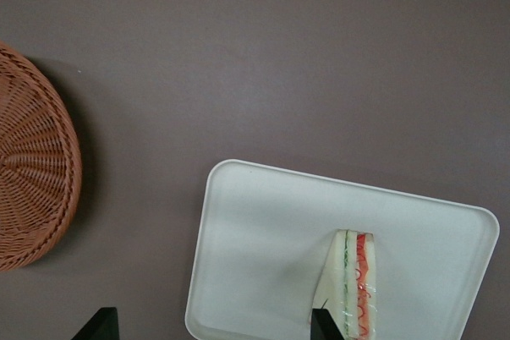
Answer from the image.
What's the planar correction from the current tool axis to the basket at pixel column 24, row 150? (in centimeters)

27.1 cm to the left, then 8.2 cm up.

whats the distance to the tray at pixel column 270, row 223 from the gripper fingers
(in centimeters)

~28.3 cm.

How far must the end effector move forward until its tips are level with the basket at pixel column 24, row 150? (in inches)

~11.1 in.

